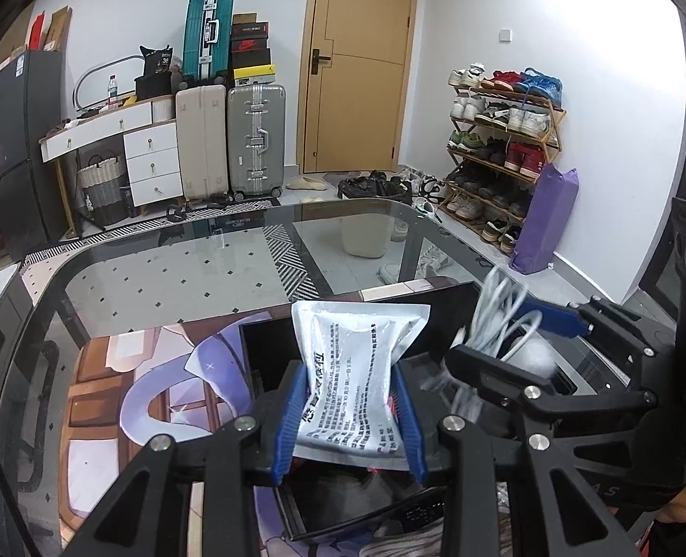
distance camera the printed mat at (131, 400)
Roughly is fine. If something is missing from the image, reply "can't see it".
0.17m
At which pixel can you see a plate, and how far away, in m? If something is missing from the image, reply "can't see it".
can't see it
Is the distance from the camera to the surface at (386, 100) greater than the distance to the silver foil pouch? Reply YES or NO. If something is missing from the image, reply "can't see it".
YES
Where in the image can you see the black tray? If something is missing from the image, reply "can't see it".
(263, 353)
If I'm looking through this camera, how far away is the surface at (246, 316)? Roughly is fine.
0.27m
